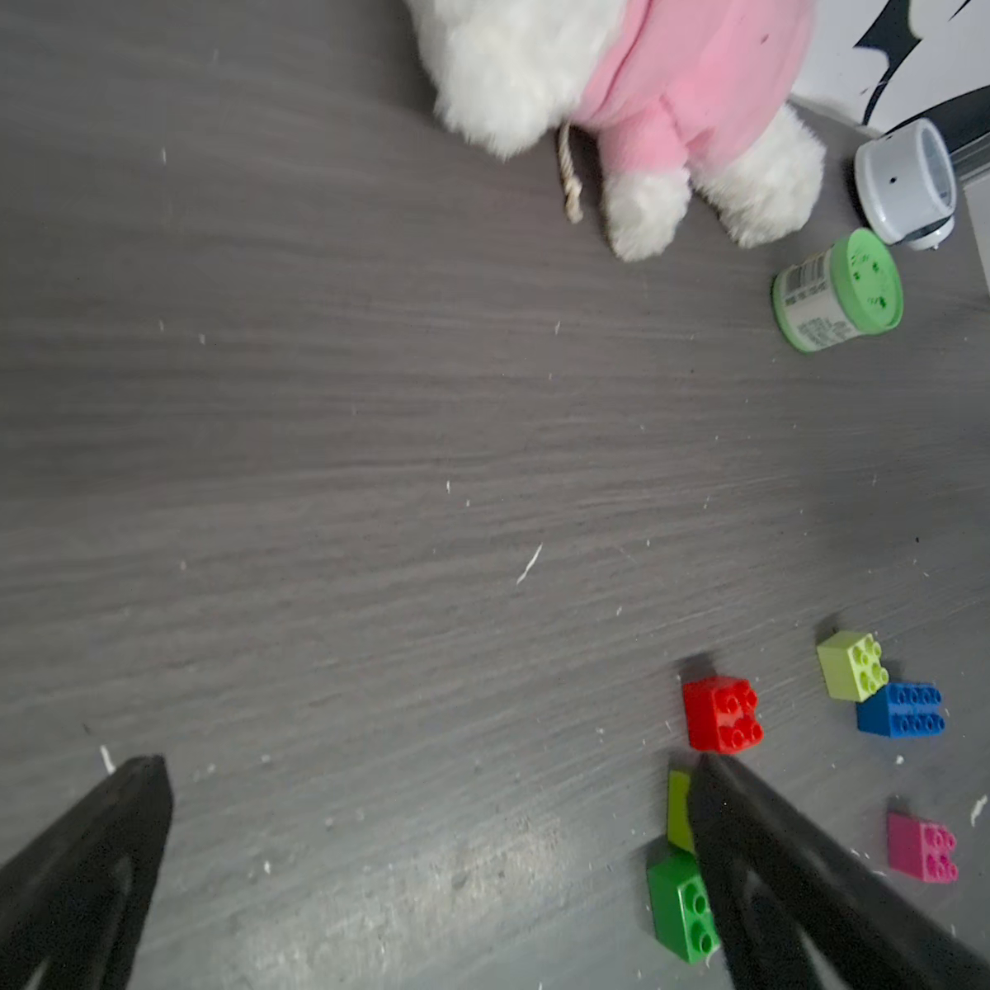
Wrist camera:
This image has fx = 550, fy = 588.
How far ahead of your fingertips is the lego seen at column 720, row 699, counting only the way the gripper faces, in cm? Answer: Measured along the approach axis, the fingertips are short of the lego seen at column 720, row 699 by 14.6 centimetres.
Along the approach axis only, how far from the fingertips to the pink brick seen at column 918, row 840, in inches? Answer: For the fingertips to be even with the pink brick seen at column 918, row 840, the arm must advance 6.0 inches.
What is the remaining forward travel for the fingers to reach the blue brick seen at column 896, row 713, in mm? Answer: Along the gripper's pointing direction, the blue brick seen at column 896, row 713 lies ahead of the fingertips by 193 millimetres.
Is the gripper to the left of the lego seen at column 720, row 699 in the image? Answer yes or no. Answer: yes
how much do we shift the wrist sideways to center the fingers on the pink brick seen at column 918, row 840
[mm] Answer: Lining my fingers up with the pink brick seen at column 918, row 840 takes a sideways move of 318 millimetres to the right.
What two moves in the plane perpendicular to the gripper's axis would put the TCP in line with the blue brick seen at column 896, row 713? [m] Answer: Aligning the claw with the blue brick seen at column 896, row 713 in the tool frame takes 0.311 metres to the right and 0.203 metres down.
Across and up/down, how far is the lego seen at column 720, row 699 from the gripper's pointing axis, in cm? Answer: The in-plane displacement from the gripper axis to the lego seen at column 720, row 699 amounts to 15.7 centimetres to the right and 13.9 centimetres down.
